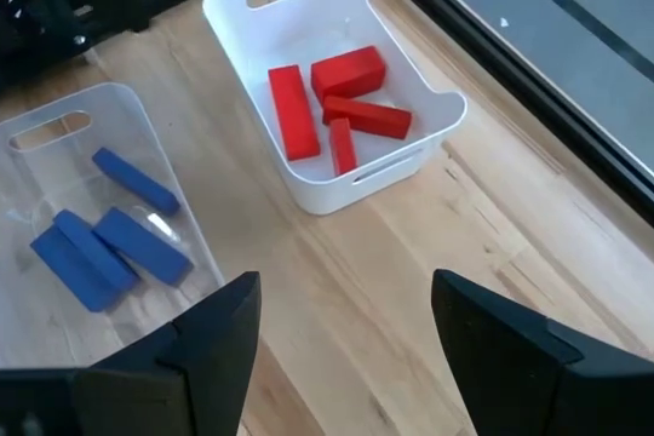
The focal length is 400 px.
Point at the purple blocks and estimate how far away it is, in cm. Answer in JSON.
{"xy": [113, 242], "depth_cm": 30.0}
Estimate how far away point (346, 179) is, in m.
0.268
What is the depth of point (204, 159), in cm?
34.9
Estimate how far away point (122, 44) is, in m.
0.393
